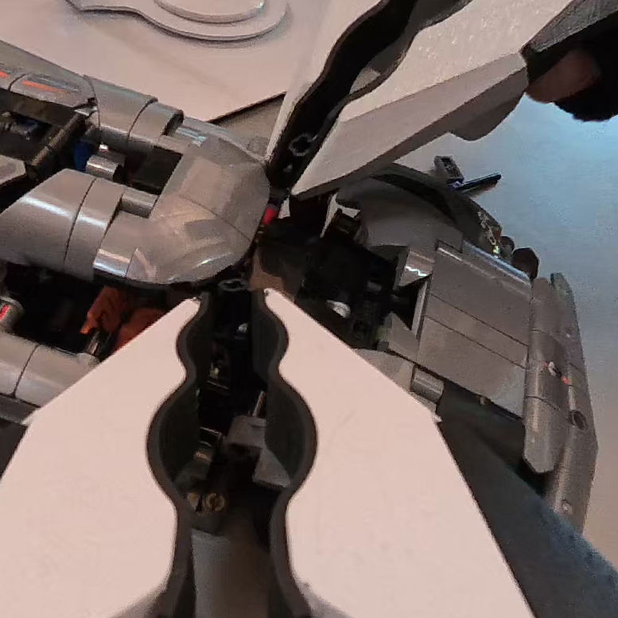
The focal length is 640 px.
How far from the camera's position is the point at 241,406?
0.154m

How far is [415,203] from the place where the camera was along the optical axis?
0.685ft

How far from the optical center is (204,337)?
4.85 inches

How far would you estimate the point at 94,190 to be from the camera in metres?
0.151

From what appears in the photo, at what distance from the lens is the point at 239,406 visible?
0.506ft

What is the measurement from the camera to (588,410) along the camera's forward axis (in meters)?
0.200

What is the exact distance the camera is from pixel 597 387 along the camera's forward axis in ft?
0.794
